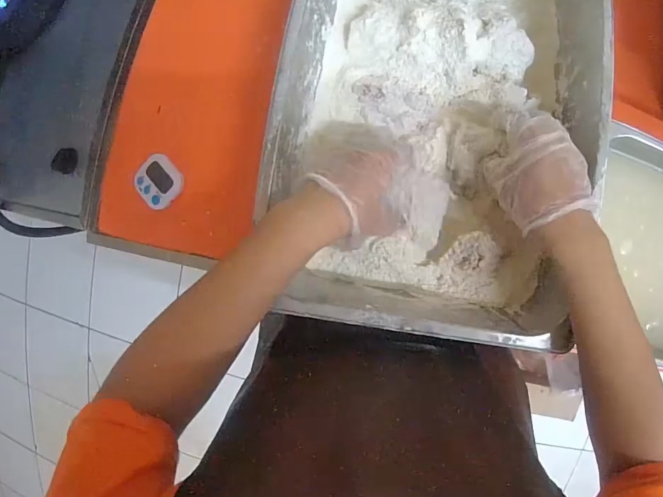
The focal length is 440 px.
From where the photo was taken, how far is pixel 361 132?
43.1 centimetres

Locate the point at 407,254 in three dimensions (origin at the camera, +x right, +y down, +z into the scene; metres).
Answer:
(0.083, 0.006, 0.477)

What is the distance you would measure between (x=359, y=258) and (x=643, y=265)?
1.201 feet

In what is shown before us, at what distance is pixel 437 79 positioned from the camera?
1.534 feet

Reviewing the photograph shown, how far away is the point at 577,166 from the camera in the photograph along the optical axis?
0.350m

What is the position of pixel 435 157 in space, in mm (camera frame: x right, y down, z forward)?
(110, -99, 454)

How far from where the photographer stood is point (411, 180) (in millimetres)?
439

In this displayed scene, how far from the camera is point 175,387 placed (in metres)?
0.306

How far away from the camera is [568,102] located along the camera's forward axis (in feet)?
1.425

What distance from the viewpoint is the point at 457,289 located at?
18.93 inches

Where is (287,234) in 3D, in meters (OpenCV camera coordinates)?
(-0.035, -0.012, 0.351)

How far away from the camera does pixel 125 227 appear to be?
22.92 inches

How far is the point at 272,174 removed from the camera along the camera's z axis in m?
0.401
